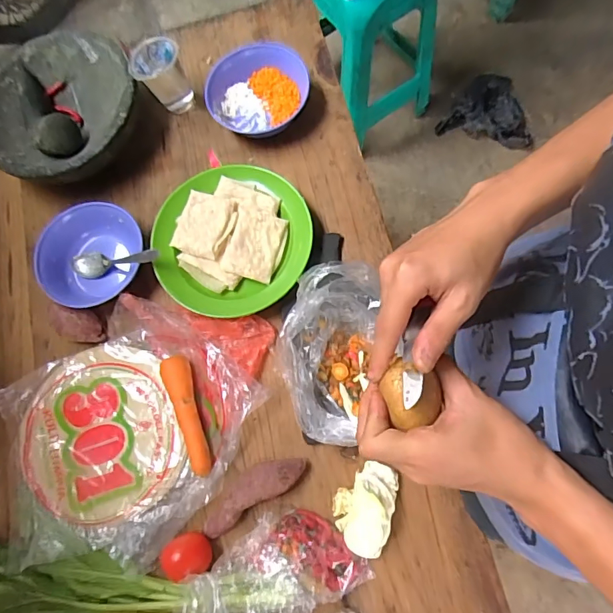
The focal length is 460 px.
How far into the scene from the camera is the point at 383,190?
1717mm

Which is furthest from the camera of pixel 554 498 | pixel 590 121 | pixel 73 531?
pixel 73 531

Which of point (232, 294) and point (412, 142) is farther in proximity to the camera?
point (412, 142)

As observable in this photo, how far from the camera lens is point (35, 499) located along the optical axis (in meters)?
0.581

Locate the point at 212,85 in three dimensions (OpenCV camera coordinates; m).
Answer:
(-0.147, -0.345, 0.717)

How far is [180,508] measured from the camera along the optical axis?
556 mm

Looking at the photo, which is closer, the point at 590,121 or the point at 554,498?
the point at 554,498

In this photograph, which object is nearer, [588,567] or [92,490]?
[588,567]

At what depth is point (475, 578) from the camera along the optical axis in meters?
0.508

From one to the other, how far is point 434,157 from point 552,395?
155.2 cm

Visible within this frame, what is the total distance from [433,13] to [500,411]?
4.421ft

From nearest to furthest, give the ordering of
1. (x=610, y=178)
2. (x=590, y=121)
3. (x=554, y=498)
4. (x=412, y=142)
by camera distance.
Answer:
(x=610, y=178) → (x=554, y=498) → (x=590, y=121) → (x=412, y=142)

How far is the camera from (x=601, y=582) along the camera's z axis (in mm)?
288

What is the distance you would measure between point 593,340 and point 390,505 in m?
0.328

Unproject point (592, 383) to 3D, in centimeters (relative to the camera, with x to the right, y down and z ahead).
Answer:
(15.5, 4.2, 25.2)

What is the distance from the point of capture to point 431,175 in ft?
5.689

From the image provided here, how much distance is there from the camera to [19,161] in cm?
68.9

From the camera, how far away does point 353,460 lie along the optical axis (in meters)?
0.557

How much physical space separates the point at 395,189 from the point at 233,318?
128.4cm

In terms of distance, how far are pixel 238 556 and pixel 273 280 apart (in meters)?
0.332

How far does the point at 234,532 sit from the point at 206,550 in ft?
0.119

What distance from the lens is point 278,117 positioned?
27.98 inches

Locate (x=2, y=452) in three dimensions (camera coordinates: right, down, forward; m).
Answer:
(-0.416, 0.200, 0.617)
